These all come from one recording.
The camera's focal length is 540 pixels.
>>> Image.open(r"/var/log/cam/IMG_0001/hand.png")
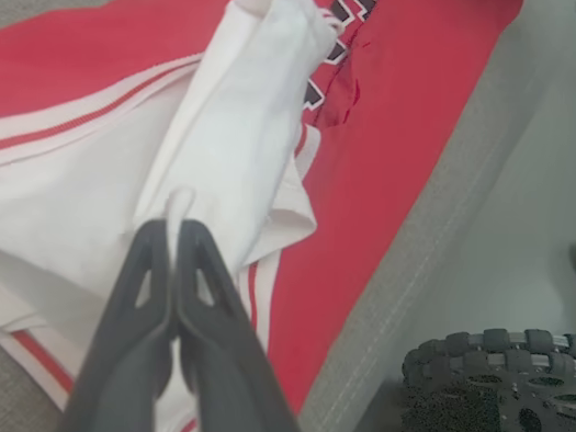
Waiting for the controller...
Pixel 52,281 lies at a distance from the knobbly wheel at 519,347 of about 43.9 centimeters.
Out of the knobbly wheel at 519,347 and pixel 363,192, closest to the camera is pixel 363,192.
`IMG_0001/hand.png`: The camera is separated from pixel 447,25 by 35.2 centimeters.
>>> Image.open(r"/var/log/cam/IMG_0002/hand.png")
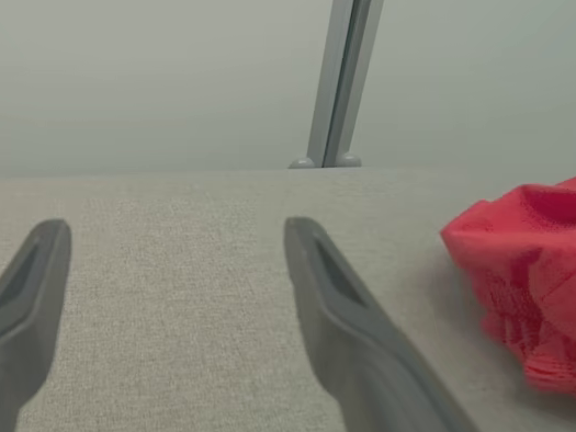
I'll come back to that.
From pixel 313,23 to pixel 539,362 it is 53.3 centimeters.
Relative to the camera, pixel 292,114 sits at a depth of 73.4 centimeters.
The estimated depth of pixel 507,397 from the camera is 26.0 centimeters.
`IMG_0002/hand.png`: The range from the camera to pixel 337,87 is 74.3 centimeters.
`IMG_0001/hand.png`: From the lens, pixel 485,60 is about 36.1 centimeters away.
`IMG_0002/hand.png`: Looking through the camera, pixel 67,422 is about 20.6 centimeters away.
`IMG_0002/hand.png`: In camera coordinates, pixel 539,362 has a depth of 24.3 centimeters.
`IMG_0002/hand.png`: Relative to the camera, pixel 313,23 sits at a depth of 67.8 centimeters.
